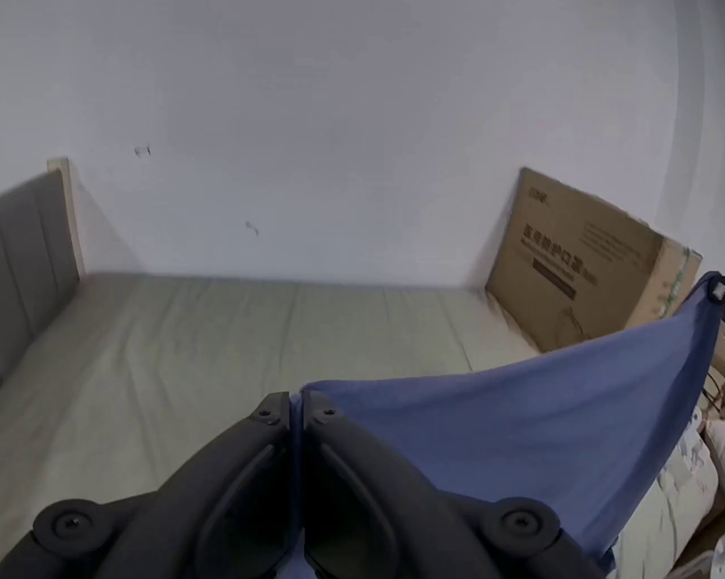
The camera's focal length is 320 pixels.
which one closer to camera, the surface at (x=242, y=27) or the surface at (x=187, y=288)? The surface at (x=242, y=27)
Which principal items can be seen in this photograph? Bed, cardboard box, blue cloth, black gripper, wall
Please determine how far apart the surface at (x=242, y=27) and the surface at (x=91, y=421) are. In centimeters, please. About 98.5 centimetres
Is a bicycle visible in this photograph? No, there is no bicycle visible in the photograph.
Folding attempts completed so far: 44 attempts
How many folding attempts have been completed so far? A total of 44 folding attempts have been completed so far.
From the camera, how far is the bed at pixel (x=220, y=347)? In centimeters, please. About 68.6 centimetres
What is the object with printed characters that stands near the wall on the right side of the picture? A cardboard box
